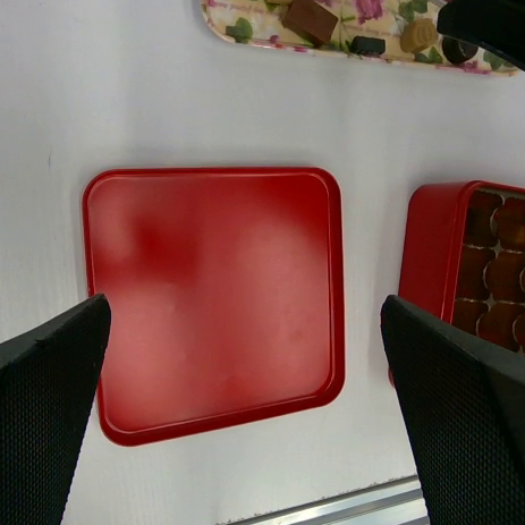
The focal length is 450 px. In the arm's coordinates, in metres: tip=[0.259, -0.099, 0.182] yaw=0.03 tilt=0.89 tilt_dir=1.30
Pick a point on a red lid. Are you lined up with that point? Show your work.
Red lid: pixel (214, 263)
Where the gripper would land, going straight down: (163, 273)
Error right in the image: about 0.036 m
Error up in the image: about 0.006 m
Image right, in the arm's axes = (cos(yaw), sin(yaw)) = (cos(0.03), sin(0.03)) = (1.000, 0.030)
Image up, in the arm's axes = (-sin(yaw), cos(yaw)) = (-0.030, 1.000)
Move = error right * image right + error up * image up = 0.036 * (1.000, 0.030) + 0.006 * (-0.030, 1.000) = (0.036, 0.007) m
Goal = tip + move = (0.259, -0.099) + (0.036, 0.007) = (0.295, -0.092) m
Distance to move = sqrt(0.036^2 + 0.007^2) = 0.037 m
Lined up (within 0.02 m)? 0.037 >= 0.02, so no
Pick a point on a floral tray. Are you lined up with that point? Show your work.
Floral tray: pixel (371, 8)
Where the gripper would land, going straight down: (163, 273)
Error right in the image: about 0.159 m
Error up in the image: about 0.201 m
Image right, in the arm's axes = (cos(yaw), sin(yaw)) = (cos(0.03), sin(0.03)) = (1.000, 0.030)
Image up, in the arm's axes = (-sin(yaw), cos(yaw)) = (-0.030, 1.000)
Move = error right * image right + error up * image up = 0.159 * (1.000, 0.030) + 0.201 * (-0.030, 1.000) = (0.153, 0.206) m
Goal = tip + move = (0.259, -0.099) + (0.153, 0.206) = (0.412, 0.107) m
Distance to move = sqrt(0.153^2 + 0.206^2) = 0.257 m
Lined up (within 0.02 m)? 0.257 >= 0.02, so no
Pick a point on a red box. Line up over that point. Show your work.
Red box: pixel (509, 263)
Where the gripper would land, going straight down: (163, 273)
Error right in the image: about 0.270 m
Error up in the image: about 0.003 m
Image right, in the arm's axes = (cos(yaw), sin(yaw)) = (cos(0.03), sin(0.03)) = (1.000, 0.030)
Image up, in the arm's axes = (-sin(yaw), cos(yaw)) = (-0.030, 1.000)
Move = error right * image right + error up * image up = 0.270 * (1.000, 0.030) + 0.003 * (-0.030, 1.000) = (0.270, 0.011) m
Goal = tip + move = (0.259, -0.099) + (0.270, 0.011) = (0.529, -0.088) m
Distance to move = sqrt(0.270^2 + 0.011^2) = 0.270 m
Lined up to begin with (within 0.02 m)? 0.270 >= 0.02, so no
